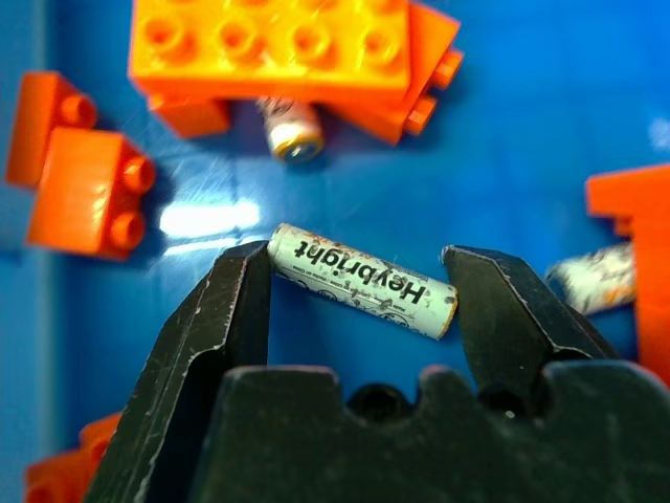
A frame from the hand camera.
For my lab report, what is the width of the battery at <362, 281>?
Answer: About 1.4 cm
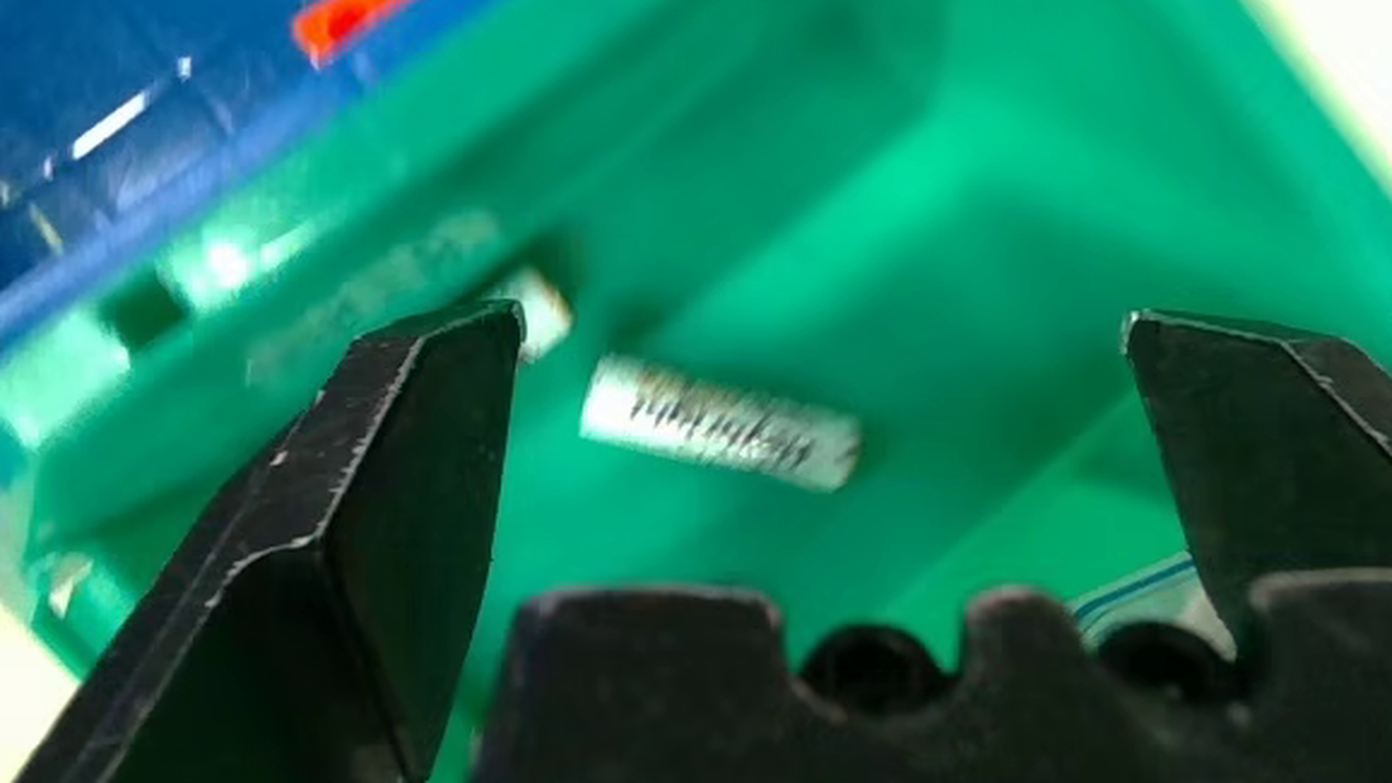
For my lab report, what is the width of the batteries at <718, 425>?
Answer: About 1.5 cm
